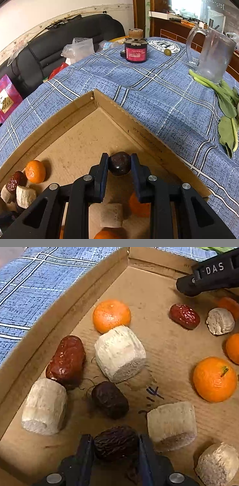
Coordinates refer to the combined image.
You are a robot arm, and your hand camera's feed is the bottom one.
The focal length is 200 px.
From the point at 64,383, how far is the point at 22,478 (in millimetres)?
72

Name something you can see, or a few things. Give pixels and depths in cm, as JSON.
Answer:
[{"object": "wrinkled dark date", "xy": [116, 443], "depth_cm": 11.0}]

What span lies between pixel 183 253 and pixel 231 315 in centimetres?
22.9

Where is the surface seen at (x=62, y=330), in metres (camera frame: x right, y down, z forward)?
(-0.050, -0.032, 0.169)

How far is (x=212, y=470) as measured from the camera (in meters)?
0.100

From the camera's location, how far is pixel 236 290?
0.228 m

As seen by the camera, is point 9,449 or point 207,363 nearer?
point 9,449

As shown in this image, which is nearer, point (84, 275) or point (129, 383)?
point (129, 383)

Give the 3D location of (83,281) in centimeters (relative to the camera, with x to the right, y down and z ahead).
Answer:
(-3.4, -8.4, 18.0)

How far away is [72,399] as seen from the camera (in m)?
0.142

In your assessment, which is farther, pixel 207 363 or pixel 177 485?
pixel 207 363

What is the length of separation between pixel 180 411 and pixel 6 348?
0.160 m

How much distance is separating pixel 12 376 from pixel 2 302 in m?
0.133

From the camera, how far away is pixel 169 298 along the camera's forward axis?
228mm

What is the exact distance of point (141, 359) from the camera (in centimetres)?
13.9

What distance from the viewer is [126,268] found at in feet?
0.871

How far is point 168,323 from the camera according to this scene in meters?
0.199

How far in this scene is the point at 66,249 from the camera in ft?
0.934
